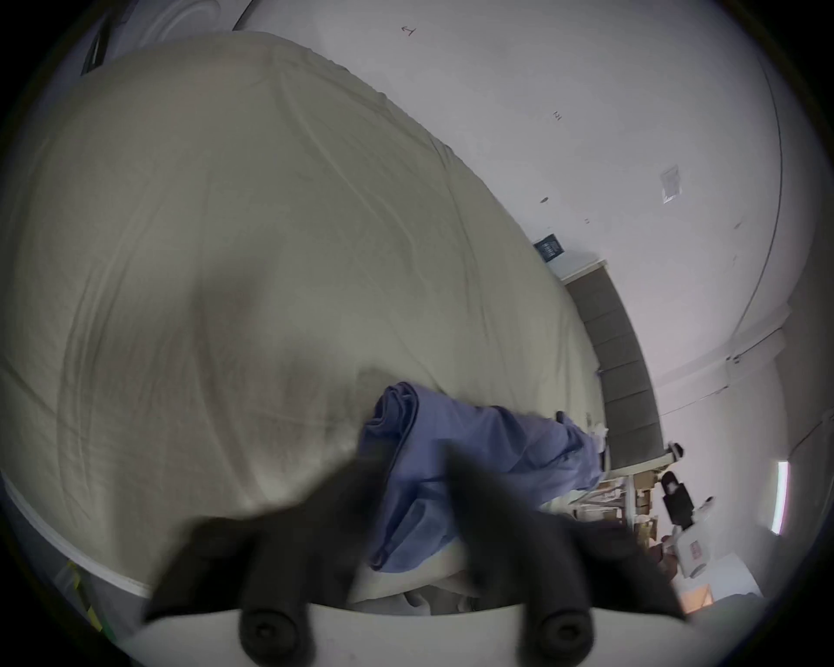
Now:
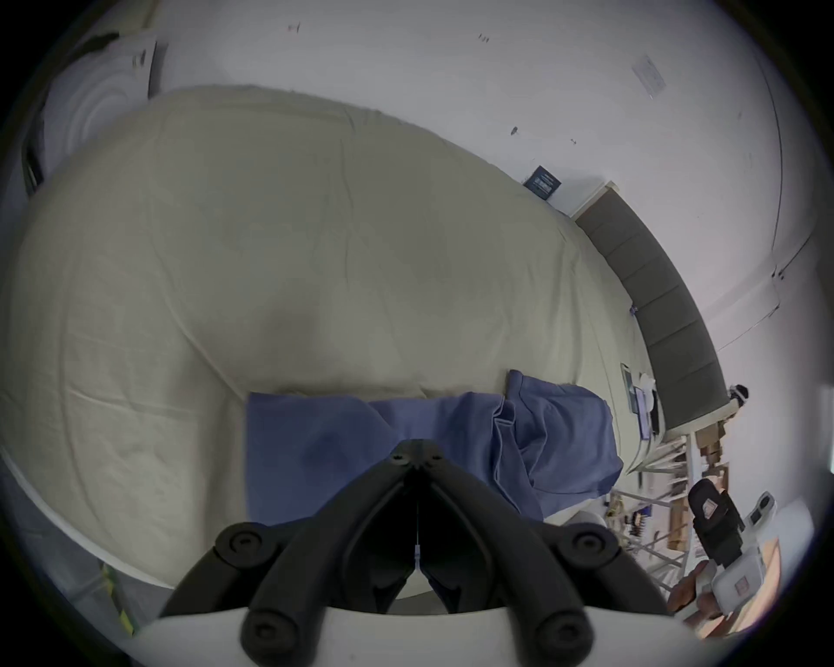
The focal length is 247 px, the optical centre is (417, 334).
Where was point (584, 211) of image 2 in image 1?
[575, 279]
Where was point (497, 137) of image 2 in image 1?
[529, 199]
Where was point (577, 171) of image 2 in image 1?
[582, 246]
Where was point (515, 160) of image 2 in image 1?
[536, 224]
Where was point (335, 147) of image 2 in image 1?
[450, 198]
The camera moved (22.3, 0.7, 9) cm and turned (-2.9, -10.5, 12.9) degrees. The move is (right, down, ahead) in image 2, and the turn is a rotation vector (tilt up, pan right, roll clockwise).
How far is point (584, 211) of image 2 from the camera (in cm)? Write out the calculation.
Same point in image 1: (575, 279)
Lens distortion: too large to triangulate
Depth ~ 102.9 cm
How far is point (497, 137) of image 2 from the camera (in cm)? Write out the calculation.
Same point in image 1: (529, 199)
Lens distortion: too large to triangulate
Depth ~ 80.7 cm
